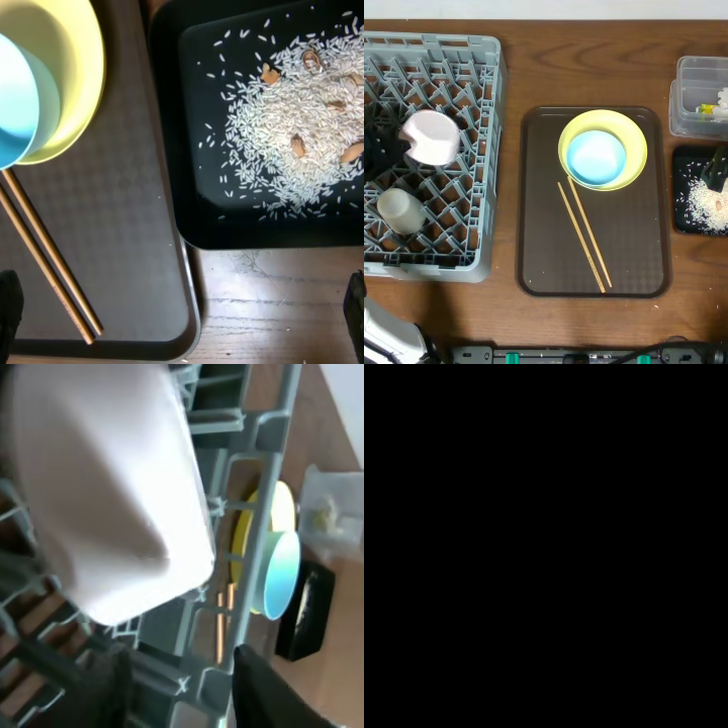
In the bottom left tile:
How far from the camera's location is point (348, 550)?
74.1 cm

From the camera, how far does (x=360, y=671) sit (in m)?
1.014

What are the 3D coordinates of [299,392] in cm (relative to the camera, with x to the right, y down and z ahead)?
(19.0, -24.9, 53.0)

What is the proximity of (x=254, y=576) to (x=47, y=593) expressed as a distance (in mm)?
138

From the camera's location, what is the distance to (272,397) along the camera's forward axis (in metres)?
0.453

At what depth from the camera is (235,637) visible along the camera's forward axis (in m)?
0.228

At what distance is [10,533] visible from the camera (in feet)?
0.598

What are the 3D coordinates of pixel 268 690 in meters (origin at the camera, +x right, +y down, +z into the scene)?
(0.018, 0.030, 0.068)

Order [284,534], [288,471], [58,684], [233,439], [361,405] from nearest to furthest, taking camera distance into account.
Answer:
[58,684], [233,439], [284,534], [288,471], [361,405]

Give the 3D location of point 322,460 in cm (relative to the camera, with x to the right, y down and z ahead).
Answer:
(29.2, -17.9, 68.8)

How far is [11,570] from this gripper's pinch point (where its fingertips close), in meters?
0.071

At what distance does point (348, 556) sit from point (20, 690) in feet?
2.487

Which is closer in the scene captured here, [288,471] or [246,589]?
[246,589]

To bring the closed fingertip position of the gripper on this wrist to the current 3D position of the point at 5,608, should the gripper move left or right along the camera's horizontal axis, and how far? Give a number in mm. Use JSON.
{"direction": "left", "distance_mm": 99}

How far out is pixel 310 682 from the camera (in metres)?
0.947

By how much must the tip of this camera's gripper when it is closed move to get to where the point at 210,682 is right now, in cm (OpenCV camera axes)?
(2.3, 6.5, 14.2)

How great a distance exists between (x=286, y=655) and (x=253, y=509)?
0.428 metres

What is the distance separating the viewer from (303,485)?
1.992ft

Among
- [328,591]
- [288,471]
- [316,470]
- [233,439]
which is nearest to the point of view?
[233,439]

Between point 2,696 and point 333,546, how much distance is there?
665 mm

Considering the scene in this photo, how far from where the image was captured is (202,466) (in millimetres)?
262

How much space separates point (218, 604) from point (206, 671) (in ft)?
0.546

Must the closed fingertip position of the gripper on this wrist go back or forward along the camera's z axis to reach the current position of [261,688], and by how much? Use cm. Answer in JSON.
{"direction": "back", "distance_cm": 2.7}

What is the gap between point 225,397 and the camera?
264 millimetres

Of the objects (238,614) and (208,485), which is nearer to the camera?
(238,614)

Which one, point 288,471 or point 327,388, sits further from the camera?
point 327,388
